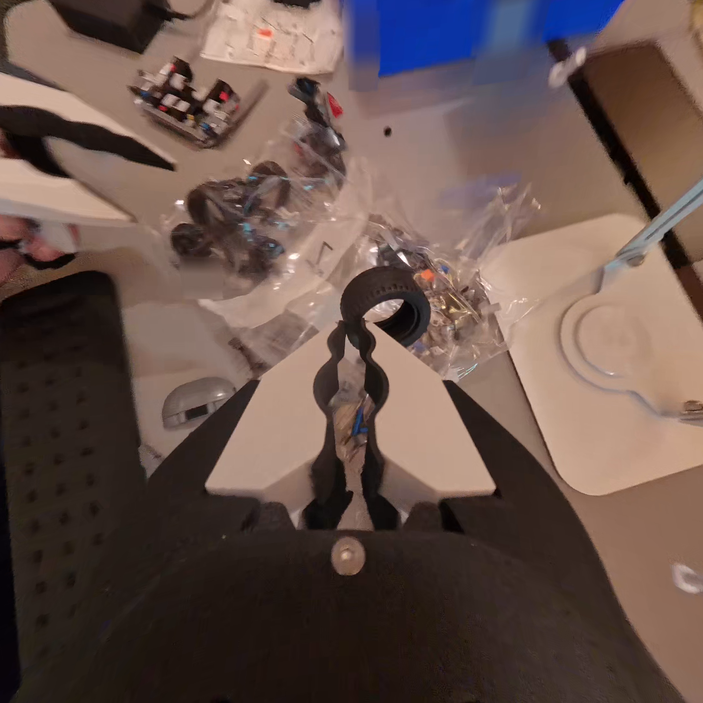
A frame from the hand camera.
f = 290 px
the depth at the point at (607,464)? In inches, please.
9.4in

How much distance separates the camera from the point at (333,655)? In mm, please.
39mm

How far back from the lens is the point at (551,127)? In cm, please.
30.8cm

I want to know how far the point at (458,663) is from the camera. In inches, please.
1.5in

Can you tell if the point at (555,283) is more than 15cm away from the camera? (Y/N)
Y

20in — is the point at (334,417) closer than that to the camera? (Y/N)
Y

